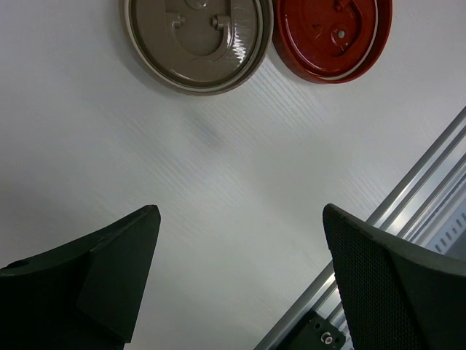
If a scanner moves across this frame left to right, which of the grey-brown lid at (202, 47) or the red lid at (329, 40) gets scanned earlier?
the grey-brown lid
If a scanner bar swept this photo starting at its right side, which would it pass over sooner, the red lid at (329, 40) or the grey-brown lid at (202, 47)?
the red lid
